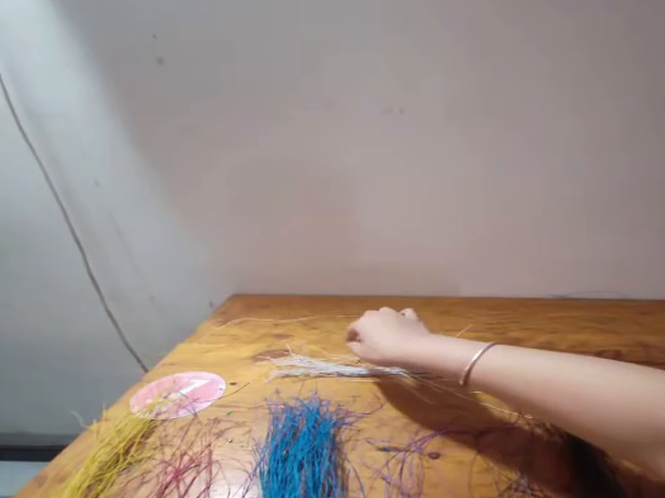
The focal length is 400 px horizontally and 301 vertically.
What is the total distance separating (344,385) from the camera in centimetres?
47.8

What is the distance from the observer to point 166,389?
0.510m

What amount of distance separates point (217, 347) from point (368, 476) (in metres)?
0.364

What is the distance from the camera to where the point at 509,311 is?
682mm

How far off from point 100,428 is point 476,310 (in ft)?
1.929

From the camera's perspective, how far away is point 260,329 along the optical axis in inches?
26.39

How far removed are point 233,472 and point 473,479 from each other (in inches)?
9.12

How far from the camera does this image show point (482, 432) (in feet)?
1.217

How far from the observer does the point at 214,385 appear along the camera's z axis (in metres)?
0.512

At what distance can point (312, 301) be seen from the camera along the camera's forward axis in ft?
2.605

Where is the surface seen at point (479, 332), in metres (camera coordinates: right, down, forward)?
(0.238, 0.178, 0.604)

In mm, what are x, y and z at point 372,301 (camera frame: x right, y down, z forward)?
(79, 140, 778)

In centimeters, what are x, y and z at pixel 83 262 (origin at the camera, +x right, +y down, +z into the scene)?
(-45.6, 4.5, 83.1)

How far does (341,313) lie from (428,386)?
0.287 meters

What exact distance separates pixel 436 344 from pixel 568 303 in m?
0.513

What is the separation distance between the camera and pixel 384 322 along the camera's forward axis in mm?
430

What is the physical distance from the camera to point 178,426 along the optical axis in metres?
0.432

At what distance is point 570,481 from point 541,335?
326 millimetres
